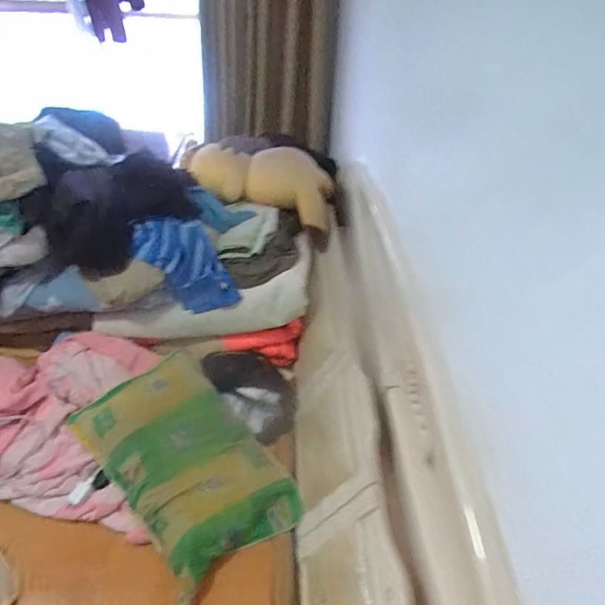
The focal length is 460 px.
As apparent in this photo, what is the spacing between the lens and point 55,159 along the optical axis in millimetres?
1378

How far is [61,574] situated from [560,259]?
1.988 meters

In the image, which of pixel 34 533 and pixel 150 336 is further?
pixel 150 336

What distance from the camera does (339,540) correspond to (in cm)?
102.7

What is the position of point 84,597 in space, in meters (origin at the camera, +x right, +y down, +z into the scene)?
(-0.522, 0.706, 1.109)

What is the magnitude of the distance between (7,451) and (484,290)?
1871 millimetres

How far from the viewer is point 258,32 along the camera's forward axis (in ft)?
8.385

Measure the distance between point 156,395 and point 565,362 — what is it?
1532 millimetres

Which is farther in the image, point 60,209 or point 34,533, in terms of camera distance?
point 60,209

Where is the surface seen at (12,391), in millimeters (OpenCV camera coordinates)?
(-854, 264, 1370)

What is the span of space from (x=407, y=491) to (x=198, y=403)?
0.658 m

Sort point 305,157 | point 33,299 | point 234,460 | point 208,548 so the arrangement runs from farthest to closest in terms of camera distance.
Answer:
1. point 305,157
2. point 33,299
3. point 234,460
4. point 208,548

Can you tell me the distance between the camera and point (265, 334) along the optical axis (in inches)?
60.47

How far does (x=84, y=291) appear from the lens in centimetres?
140.2

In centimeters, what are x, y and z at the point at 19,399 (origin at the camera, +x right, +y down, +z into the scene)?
(-82.1, 28.3, 134.7)

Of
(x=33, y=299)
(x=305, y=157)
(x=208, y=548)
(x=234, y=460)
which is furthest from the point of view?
(x=305, y=157)

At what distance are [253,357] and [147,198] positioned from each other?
2.032 feet

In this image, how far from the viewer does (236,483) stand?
1226mm

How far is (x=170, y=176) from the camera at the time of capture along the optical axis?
5.130 ft

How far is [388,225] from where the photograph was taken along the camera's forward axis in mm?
1862

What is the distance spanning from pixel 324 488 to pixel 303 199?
1094mm

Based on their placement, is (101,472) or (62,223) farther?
(62,223)

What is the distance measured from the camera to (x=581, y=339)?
5.833ft
